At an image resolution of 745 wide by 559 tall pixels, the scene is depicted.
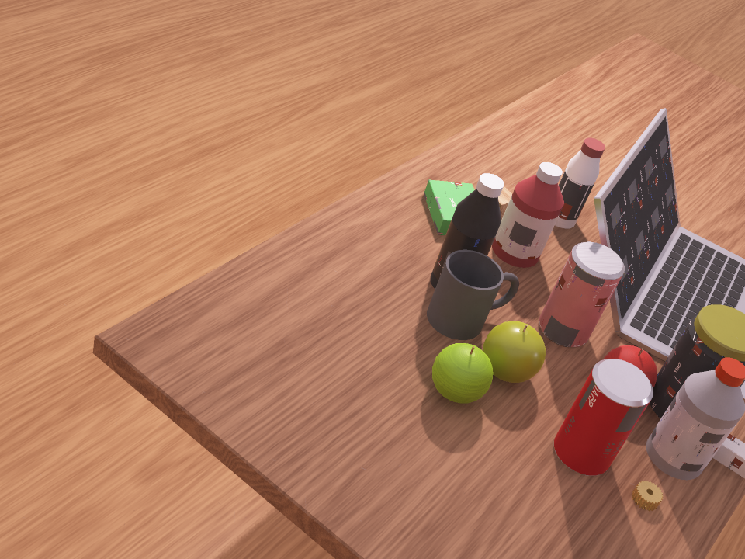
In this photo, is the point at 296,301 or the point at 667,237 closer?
the point at 296,301

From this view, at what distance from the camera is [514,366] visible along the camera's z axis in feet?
3.750

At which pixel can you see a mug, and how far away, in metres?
(463, 301), 1.180 metres

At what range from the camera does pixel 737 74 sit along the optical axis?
3565 millimetres

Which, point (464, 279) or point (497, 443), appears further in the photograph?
point (464, 279)

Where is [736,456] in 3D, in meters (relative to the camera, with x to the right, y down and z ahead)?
(0.411, 0.200, 1.152)

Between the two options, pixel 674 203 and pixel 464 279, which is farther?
pixel 674 203

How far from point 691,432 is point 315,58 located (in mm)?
2062

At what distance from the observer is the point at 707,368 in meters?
1.125

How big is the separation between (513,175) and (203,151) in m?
1.126

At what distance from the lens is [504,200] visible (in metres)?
1.412

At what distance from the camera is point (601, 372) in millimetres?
1048

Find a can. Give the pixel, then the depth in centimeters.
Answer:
(602, 416), 104.4 centimeters

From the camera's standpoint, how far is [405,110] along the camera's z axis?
2828 mm

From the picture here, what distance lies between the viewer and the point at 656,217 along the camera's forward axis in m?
1.404

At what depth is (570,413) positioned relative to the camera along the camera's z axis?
3.580ft

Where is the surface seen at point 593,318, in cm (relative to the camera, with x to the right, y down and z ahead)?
(26.5, 4.7, 122.5)

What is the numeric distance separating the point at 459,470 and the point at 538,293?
0.340 meters

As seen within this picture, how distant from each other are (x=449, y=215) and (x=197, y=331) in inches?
15.94
